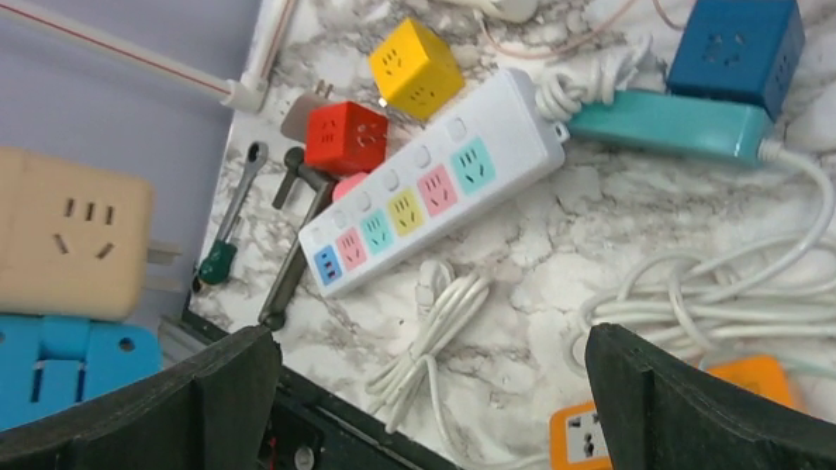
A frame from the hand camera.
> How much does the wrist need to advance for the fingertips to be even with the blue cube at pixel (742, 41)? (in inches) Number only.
9.2
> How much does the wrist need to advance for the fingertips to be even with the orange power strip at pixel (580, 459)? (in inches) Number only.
2.2
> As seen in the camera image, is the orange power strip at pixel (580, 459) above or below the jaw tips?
below
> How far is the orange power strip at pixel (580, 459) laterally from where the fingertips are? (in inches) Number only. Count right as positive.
3.6
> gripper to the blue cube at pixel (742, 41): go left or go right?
right
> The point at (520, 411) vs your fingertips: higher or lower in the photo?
lower
